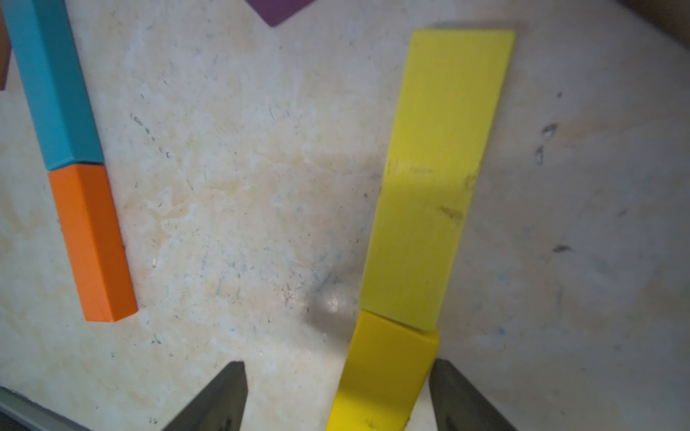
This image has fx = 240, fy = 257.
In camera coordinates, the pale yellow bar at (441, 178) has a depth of 0.077 metres.
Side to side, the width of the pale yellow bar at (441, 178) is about 0.028 metres.
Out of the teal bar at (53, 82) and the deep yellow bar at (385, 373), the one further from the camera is the teal bar.
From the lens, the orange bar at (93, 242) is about 0.138 metres away.
